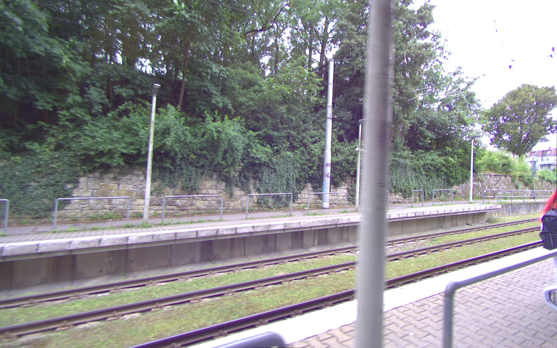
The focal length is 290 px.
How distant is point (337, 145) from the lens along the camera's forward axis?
16.2m

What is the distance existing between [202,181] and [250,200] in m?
2.36

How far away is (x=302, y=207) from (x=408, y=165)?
365 inches

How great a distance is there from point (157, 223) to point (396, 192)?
581 inches

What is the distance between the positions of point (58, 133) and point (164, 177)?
12.5 ft

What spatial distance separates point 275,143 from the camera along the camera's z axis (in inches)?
571

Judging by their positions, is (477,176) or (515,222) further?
(477,176)

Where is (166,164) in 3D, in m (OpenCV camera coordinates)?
(-4.52, -0.45, 11.28)

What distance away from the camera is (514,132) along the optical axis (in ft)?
123

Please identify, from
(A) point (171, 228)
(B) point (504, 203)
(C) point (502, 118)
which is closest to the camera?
(A) point (171, 228)

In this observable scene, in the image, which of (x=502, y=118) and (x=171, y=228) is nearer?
(x=171, y=228)

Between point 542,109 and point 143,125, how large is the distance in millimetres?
47678

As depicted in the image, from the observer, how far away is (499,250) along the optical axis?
9855mm

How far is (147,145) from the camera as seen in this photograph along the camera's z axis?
10.9m

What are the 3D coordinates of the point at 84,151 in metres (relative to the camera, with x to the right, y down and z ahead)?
(-6.98, -0.83, 10.18)

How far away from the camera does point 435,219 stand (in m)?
15.7

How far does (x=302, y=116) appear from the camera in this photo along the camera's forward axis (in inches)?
724

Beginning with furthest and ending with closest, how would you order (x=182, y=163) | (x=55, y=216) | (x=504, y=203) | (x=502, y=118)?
1. (x=502, y=118)
2. (x=504, y=203)
3. (x=182, y=163)
4. (x=55, y=216)

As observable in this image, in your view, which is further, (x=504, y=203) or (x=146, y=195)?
(x=504, y=203)

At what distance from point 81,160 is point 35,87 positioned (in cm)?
282

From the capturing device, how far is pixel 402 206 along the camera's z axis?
15312 millimetres

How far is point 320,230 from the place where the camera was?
1149cm

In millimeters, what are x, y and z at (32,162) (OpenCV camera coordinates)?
(-8199, -443, 9451)
